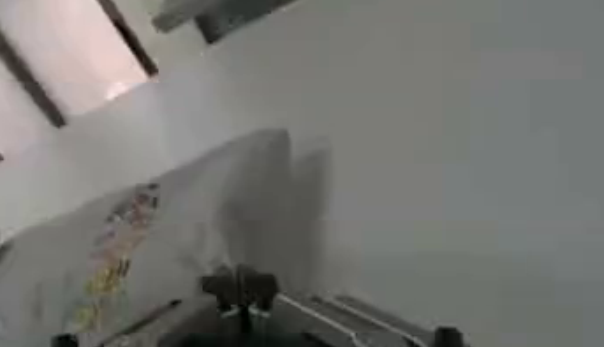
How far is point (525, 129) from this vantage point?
260 millimetres

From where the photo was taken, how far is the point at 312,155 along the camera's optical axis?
0.324m

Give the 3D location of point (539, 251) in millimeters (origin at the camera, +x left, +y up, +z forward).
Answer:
(-79, -26, 209)

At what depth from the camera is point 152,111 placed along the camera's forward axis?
1.676 ft

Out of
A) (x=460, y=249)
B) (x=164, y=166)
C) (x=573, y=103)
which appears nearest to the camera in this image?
(x=460, y=249)

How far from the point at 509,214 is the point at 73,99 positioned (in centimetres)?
185.8

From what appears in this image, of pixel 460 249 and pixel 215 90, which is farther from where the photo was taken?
pixel 215 90

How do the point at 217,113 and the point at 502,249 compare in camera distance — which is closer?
the point at 502,249

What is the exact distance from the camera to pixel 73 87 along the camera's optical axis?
1837 mm

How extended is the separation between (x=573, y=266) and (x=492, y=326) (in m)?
0.032

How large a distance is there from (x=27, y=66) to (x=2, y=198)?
1447mm

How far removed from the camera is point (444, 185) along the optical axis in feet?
0.840

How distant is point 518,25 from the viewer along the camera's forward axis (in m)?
0.328

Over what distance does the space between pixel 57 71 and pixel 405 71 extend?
5.610ft

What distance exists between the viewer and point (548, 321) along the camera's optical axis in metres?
0.187

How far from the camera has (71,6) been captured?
1.679 m

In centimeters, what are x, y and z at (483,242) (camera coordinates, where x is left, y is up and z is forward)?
(-6.5, -2.5, 22.3)

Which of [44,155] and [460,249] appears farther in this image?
[44,155]

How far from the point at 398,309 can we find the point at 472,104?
121 millimetres

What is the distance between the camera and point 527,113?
268mm

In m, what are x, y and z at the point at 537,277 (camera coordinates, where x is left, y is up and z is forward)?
(-0.075, -0.034, 0.201)

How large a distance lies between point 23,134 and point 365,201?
1955mm

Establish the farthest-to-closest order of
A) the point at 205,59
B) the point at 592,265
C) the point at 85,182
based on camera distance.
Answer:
the point at 205,59 > the point at 85,182 > the point at 592,265
